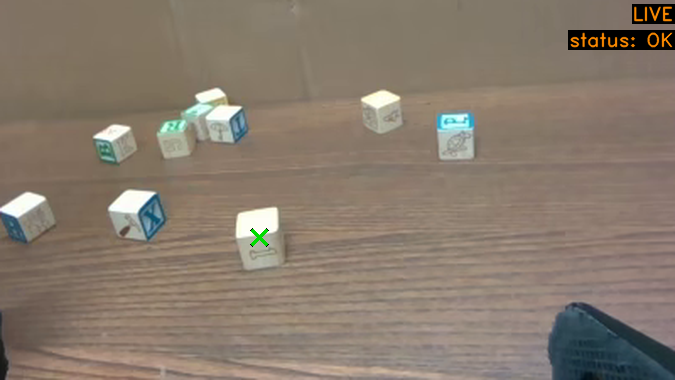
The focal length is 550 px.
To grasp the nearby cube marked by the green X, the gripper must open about 1.3 inches.
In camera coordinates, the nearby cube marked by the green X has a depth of 15.3 inches.
